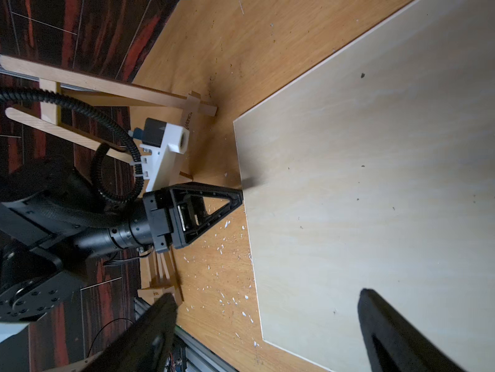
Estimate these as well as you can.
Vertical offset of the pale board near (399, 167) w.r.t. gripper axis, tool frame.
2.1 cm up.
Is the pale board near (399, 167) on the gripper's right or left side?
Right.
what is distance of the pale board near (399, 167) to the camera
17.7 cm.
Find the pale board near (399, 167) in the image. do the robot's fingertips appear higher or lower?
Lower.
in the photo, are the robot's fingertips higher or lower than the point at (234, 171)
Lower.
